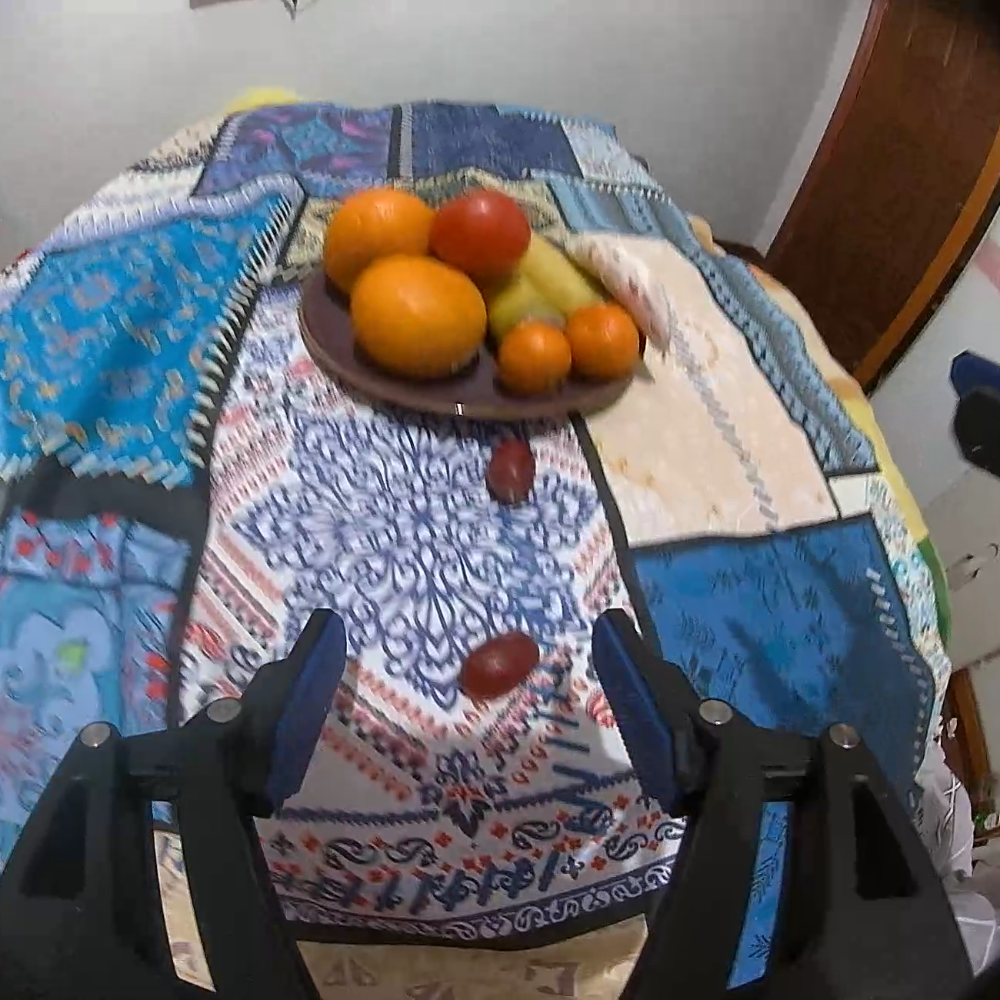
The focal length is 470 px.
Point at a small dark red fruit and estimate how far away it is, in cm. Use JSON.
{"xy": [496, 668], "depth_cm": 14.0}
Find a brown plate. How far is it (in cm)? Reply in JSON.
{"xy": [475, 394], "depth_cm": 21.8}
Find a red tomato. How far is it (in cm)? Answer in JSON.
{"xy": [478, 234], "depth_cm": 19.7}
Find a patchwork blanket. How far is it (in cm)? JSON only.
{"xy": [128, 488], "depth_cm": 16.6}
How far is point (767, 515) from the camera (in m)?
0.214
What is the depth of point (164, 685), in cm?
12.0
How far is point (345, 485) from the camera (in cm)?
19.0
